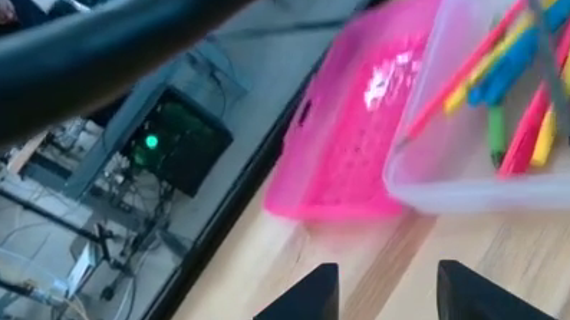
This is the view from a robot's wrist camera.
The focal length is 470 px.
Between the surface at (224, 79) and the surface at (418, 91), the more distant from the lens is the surface at (224, 79).
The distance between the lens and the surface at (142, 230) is 2.948 m.
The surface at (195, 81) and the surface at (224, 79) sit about 0.189 m from each other.
